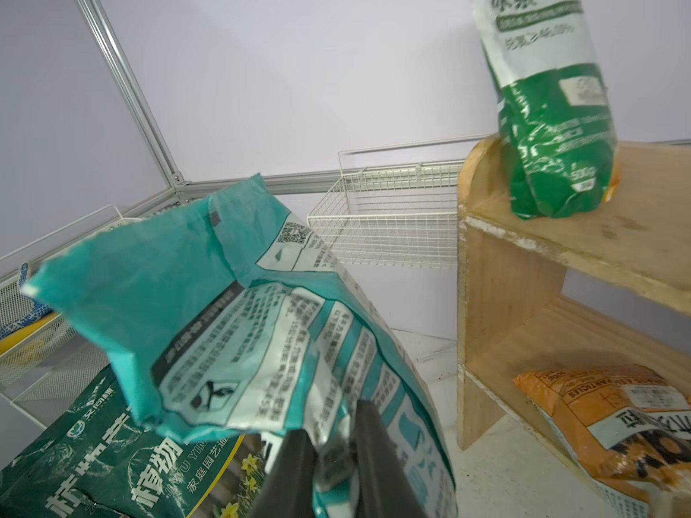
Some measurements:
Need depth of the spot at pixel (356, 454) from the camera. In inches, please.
3.3 inches

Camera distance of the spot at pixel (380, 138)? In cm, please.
50.6 centimetres

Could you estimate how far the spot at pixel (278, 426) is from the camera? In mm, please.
75 millimetres

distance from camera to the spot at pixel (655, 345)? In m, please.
0.368 metres

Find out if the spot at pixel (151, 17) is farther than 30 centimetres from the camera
yes

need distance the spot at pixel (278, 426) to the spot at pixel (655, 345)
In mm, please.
490 millimetres

